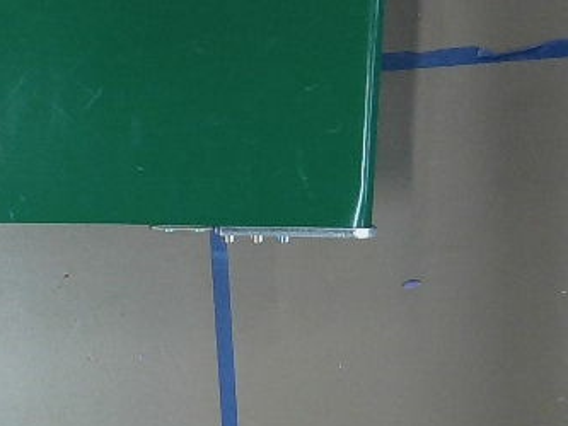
| less depth (the spot at pixel [331, 5] vs the spot at pixel [79, 396]) | the spot at pixel [331, 5] |
| the spot at pixel [473, 155] vs the spot at pixel [340, 179] nearer camera | the spot at pixel [340, 179] |
| the spot at pixel [309, 326] observed depth | 48.6 centimeters |
| the spot at pixel [299, 103] range from camera | 39.7 centimeters |
| depth of the spot at pixel [11, 321] | 46.3 centimeters |
| the spot at pixel [299, 103] to the spot at pixel [331, 5] straight line | 4.8 centimeters |
| true distance the spot at pixel [340, 179] to the spot at pixel [473, 155] | 11.6 centimeters |
